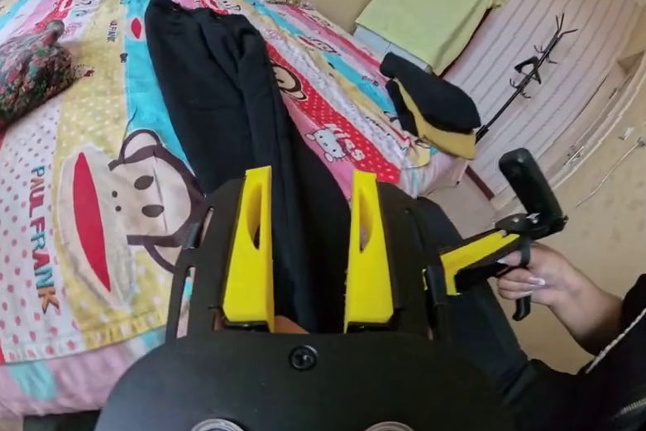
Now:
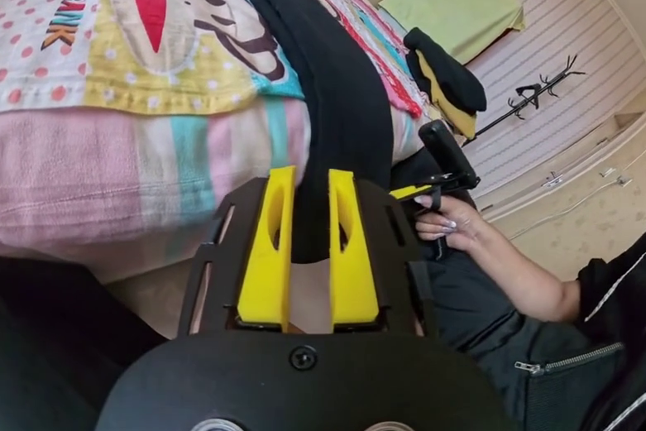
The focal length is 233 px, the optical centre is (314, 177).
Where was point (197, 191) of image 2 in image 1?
hidden
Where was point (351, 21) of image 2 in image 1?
[315, 81]
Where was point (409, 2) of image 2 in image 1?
[384, 11]
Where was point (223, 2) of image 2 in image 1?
[152, 179]
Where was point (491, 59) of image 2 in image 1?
[481, 45]
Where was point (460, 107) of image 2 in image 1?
[452, 130]
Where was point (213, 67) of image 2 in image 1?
[152, 284]
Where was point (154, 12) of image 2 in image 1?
[95, 244]
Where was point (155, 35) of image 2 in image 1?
[103, 273]
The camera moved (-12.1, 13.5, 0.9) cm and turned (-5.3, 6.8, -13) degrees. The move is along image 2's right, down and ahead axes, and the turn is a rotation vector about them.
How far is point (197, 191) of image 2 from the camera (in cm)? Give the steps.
Same point in image 1: hidden, so can't triangulate
Depth ≈ 15.4 cm
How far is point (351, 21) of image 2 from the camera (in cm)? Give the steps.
Same point in image 1: (315, 81)
Lens distortion: too large to triangulate
Depth ≈ 62.4 cm
